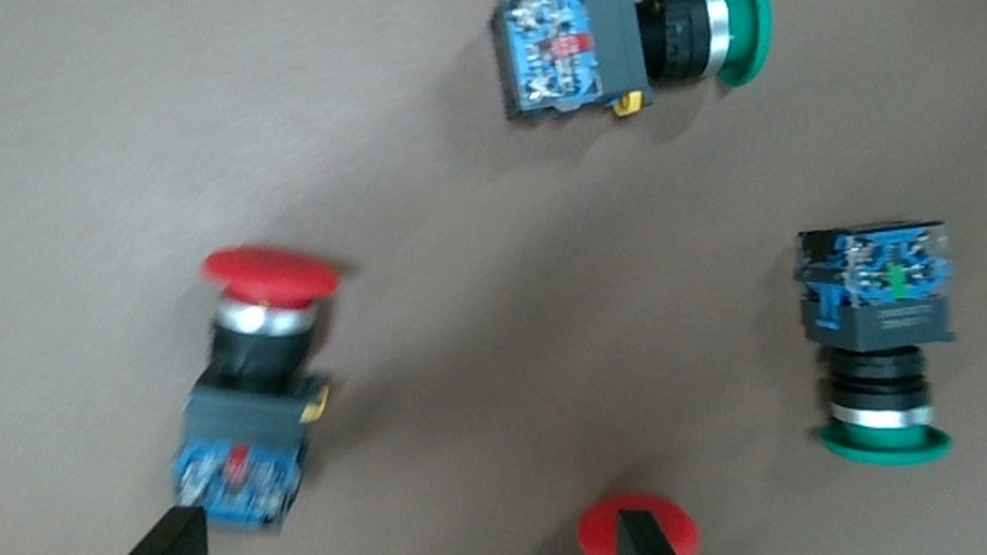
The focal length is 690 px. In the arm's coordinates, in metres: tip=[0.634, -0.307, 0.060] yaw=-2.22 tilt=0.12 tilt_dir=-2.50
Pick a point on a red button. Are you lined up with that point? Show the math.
Red button: at (259, 273)
Spot straight below the gripper: (402, 425)
Gap right in the image: about -0.039 m
Gap up in the image: about 0.057 m
Image right, in the arm's axes = (cos(yaw), sin(yaw)) = (cos(-2.22), sin(-2.22)) = (-0.605, -0.797)
Image up, in the arm's axes = (-sin(yaw), cos(yaw)) = (0.797, -0.605)
Move = gap right * image right + gap up * image up = -0.039 * (-0.605, -0.797) + 0.057 * (0.797, -0.605) = (0.069, -0.003) m
Target = tip + move = (0.634, -0.307) + (0.069, -0.003) = (0.703, -0.310) m
Length of the move = sqrt(0.069^2 + (-0.003)^2) = 0.069 m
Lined up (within 0.02 m)? 0.069 >= 0.02, so no
